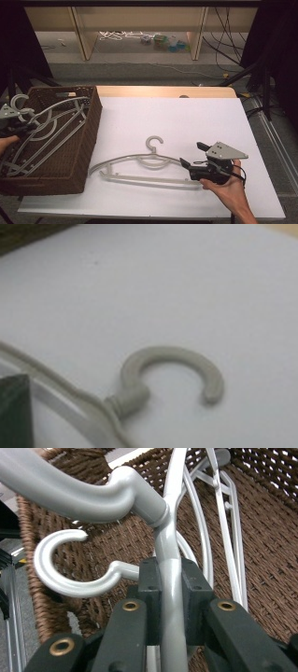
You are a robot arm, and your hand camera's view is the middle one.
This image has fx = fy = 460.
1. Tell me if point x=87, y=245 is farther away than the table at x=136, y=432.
yes
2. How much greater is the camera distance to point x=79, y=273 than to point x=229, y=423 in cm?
roughly 13.3 cm
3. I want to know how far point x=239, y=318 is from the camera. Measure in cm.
roughly 35.3 cm
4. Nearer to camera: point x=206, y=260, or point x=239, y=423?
point x=239, y=423
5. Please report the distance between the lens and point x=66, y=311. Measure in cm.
roughly 35.7 cm
